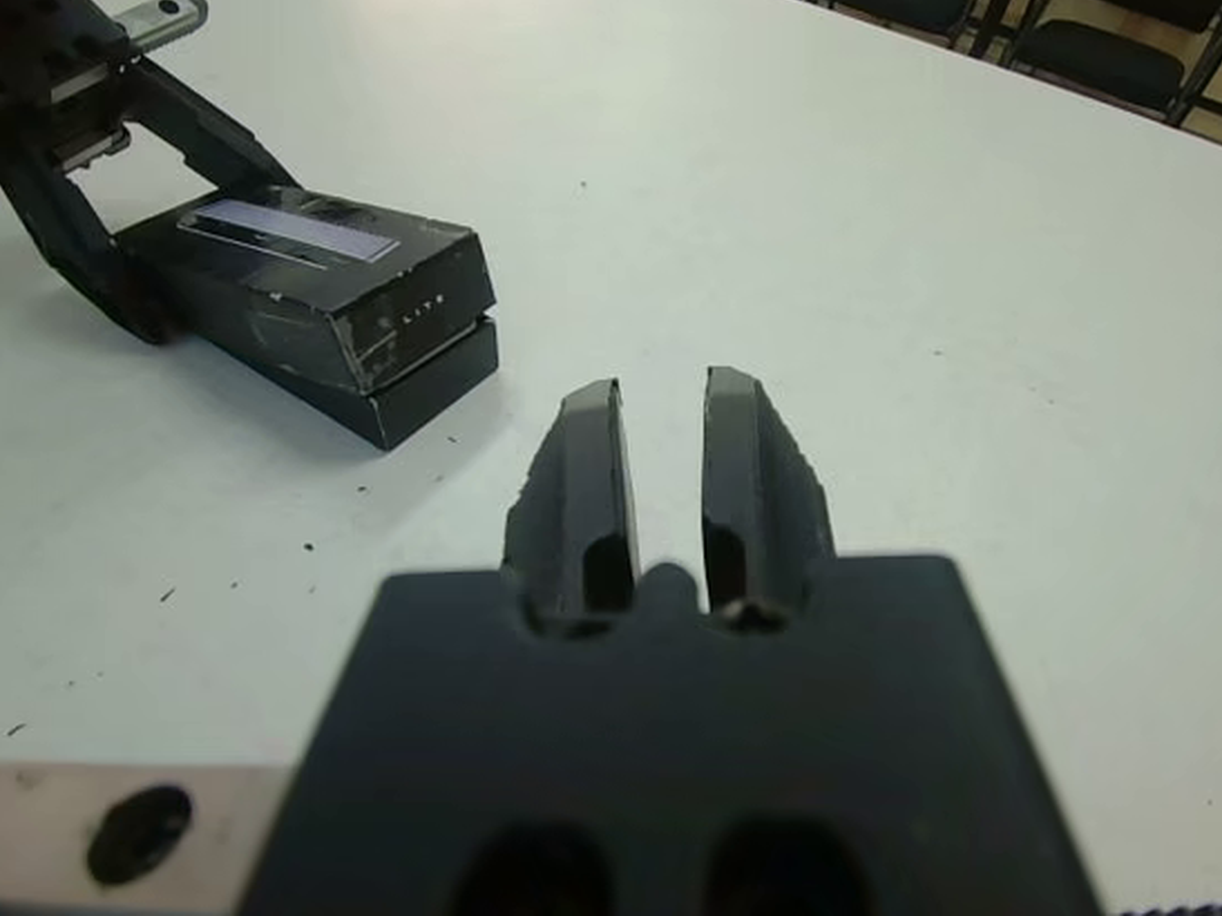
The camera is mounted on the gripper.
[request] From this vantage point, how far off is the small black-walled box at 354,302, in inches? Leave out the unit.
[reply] 7
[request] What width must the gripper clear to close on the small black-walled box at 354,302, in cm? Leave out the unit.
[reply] 6
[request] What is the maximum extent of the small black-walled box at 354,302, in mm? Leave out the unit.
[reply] 114
